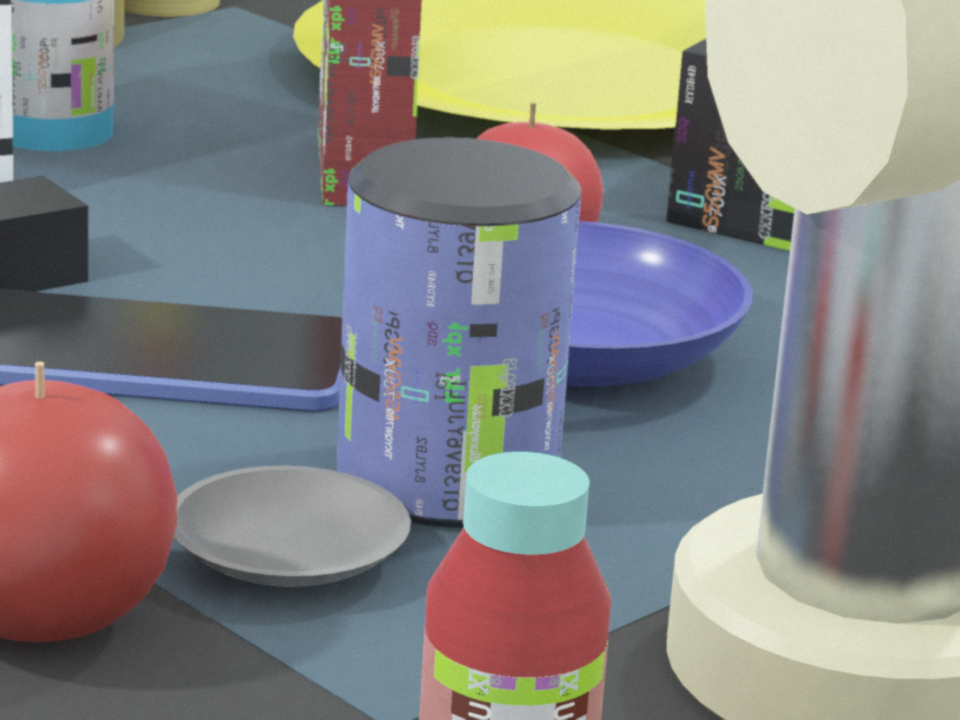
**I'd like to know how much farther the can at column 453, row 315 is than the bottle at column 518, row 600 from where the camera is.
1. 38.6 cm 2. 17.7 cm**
2

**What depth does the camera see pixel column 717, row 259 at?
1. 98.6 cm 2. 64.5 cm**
1

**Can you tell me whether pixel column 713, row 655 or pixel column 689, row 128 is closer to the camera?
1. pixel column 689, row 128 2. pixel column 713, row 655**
2

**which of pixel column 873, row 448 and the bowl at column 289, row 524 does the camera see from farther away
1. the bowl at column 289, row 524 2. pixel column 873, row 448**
1

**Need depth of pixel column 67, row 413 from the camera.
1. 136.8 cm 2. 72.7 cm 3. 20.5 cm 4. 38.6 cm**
2

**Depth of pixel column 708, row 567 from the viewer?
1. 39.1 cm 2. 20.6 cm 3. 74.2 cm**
3

